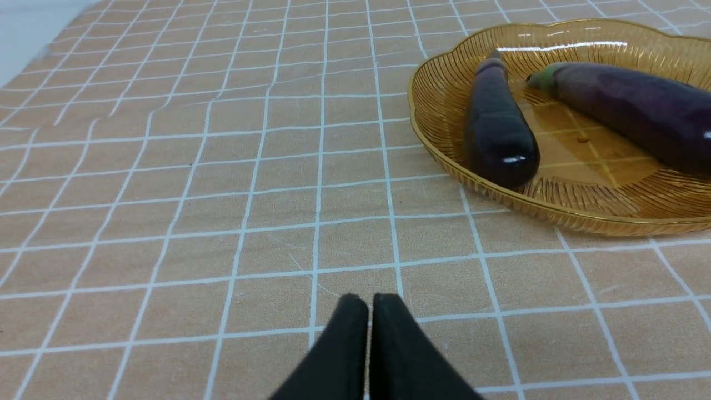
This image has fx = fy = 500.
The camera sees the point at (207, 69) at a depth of 0.488 meters.
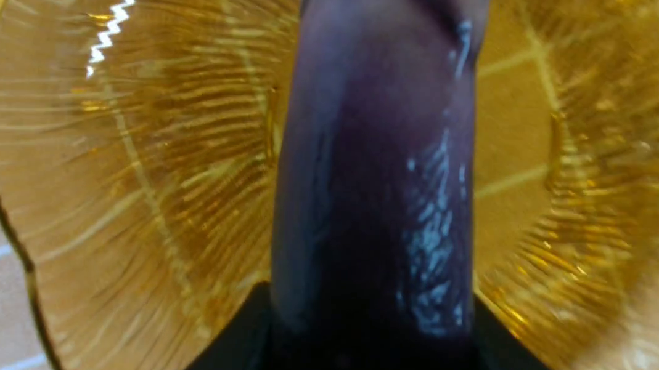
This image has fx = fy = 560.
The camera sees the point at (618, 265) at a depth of 0.196 meters.
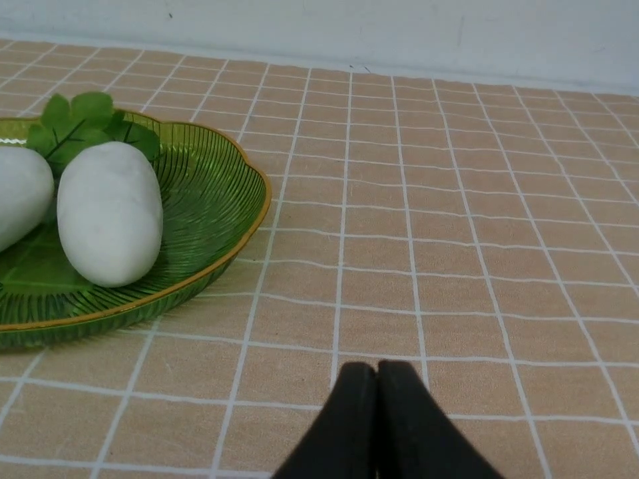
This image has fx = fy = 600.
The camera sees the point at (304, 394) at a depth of 0.302 meters.
